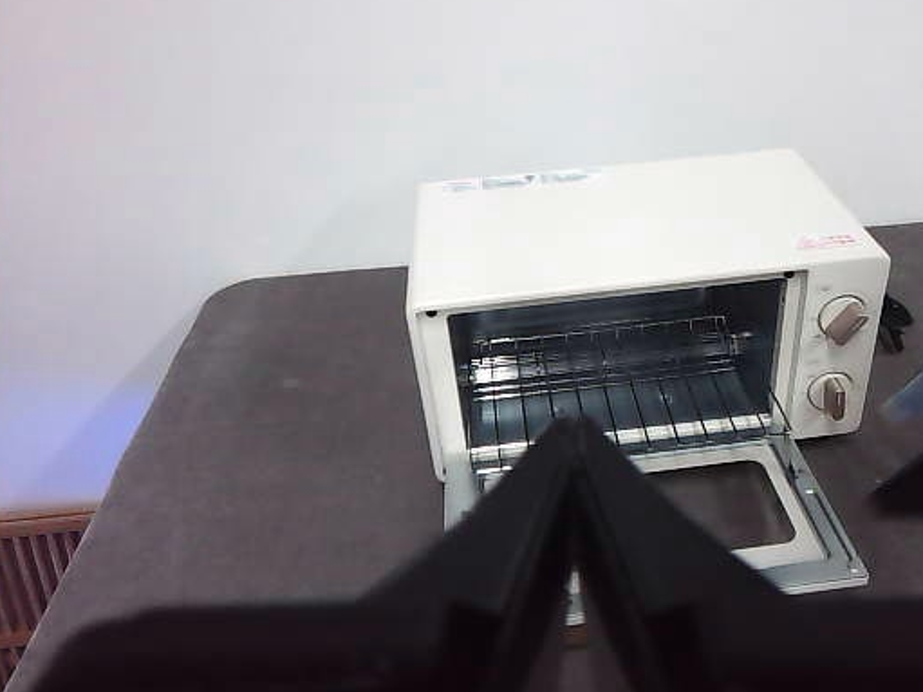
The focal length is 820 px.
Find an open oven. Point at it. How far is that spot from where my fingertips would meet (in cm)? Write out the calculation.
Where the fingertips would meet: at (578, 474), depth ≈ 12.3 cm
Open oven: at (638, 311), depth ≈ 82.1 cm
Ahead = object depth - fingertip depth = 82.1 - 12.3 = 69.8 cm
Right of the fingertips ≈ 6.6 cm
Down from the fingertips ≈ 0.5 cm
Total distance = √(ahead² + right² + down²) = √(69.8² + 6.6² + 0.5²) = 70.1 cm
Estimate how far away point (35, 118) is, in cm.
89.1
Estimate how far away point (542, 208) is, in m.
0.690
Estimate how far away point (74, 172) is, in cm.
92.6
